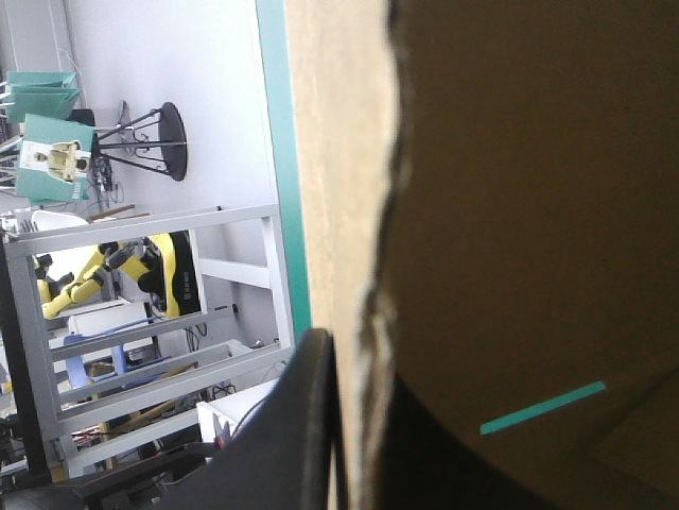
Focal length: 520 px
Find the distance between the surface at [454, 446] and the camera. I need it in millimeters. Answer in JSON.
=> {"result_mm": 72}
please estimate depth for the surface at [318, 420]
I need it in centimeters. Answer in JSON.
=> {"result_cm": 8.0}
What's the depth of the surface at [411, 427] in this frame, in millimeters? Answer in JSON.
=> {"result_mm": 77}
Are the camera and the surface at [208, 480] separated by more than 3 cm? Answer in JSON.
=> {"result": true}
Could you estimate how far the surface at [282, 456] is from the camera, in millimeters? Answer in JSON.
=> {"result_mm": 70}
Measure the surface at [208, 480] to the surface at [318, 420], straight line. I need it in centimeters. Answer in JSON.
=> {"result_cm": 2.0}
